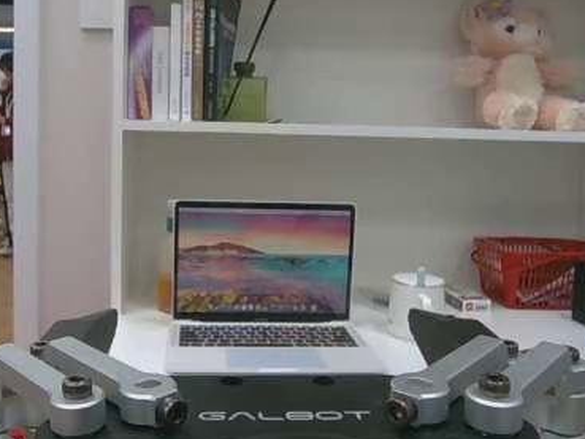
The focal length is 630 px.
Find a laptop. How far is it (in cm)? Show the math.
Pixel: (262, 286)
Edge pixels: (175, 288), (351, 288)
Size in pixels = 351 - 175 = 176 px
True size ≈ 29.5 cm
Depth = focal length * true size / size in pixels = 630 * 29.5 / 176 = 105.6 cm
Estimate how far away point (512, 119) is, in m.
1.125
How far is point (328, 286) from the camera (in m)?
1.049
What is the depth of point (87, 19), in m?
1.296
